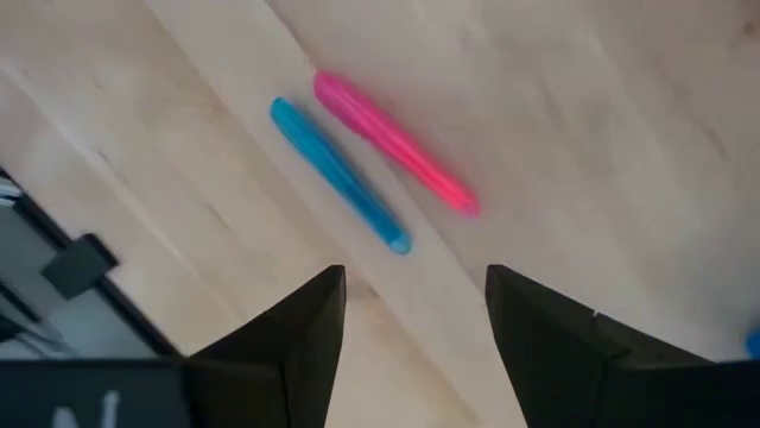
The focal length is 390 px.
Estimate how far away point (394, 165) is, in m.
0.170
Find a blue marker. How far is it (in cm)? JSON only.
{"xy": [306, 138], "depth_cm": 16.8}
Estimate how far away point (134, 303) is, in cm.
24.8
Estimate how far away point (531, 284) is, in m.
0.090
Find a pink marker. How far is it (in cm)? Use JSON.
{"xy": [349, 105], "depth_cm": 15.8}
